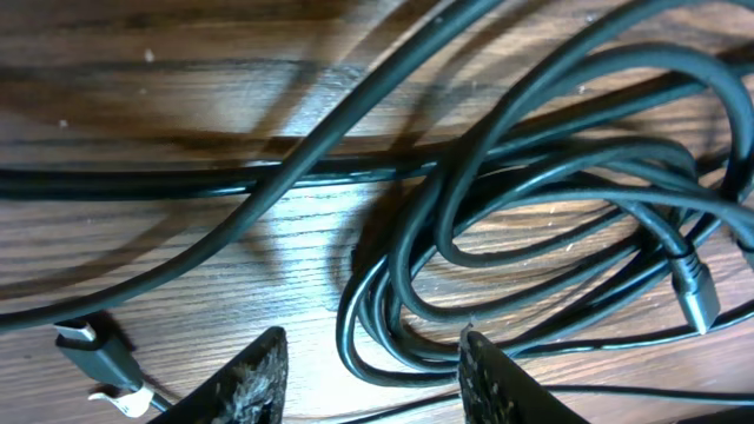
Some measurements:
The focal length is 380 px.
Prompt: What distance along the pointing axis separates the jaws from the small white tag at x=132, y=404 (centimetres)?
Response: 0.9 centimeters

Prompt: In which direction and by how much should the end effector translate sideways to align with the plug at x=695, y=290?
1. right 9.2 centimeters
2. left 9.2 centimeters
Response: 1

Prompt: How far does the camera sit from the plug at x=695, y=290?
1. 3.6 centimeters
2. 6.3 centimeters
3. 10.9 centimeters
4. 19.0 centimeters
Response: 3

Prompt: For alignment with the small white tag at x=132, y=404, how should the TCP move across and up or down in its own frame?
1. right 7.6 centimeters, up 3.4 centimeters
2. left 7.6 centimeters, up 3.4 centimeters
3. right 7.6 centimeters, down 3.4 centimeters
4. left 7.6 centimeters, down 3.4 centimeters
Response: 4

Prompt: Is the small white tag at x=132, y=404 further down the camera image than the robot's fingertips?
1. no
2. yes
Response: 2

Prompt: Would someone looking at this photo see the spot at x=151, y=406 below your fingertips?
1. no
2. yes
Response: 2

